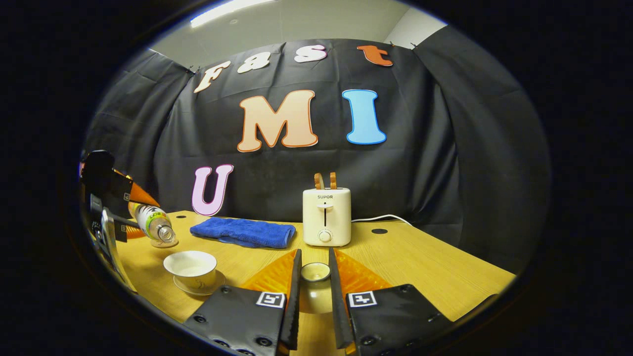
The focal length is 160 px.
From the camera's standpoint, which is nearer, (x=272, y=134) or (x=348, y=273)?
(x=348, y=273)

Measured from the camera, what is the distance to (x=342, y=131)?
656 millimetres

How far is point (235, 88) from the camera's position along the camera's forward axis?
0.71m

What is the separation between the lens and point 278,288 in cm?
7.6

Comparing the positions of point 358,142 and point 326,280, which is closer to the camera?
point 326,280

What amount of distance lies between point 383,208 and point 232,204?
0.76 m

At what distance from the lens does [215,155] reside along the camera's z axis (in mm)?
766

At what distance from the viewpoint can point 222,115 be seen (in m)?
0.73

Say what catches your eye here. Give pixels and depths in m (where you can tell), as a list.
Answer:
- light grey ceiling (296, 22)
- teacup lid (315, 271): 0.117 m
- wooden table (410, 257): 0.290 m
- folded blue towel (243, 232): 0.421 m
- cream toaster (326, 216): 0.403 m
- bright strip light (227, 11)

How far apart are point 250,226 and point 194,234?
8.43 inches

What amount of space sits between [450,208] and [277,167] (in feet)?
2.77

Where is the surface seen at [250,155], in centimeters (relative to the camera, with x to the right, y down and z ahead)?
(-32.8, -14.5, 72.5)

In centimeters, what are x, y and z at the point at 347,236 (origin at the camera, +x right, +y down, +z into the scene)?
(8.4, 17.1, 40.6)

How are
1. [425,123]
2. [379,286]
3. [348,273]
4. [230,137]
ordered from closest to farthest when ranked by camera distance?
[379,286] → [348,273] → [425,123] → [230,137]

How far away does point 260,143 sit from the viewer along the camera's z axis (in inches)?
27.46

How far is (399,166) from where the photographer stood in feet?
2.02

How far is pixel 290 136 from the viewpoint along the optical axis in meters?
0.68

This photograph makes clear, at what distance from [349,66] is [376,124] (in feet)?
1.40
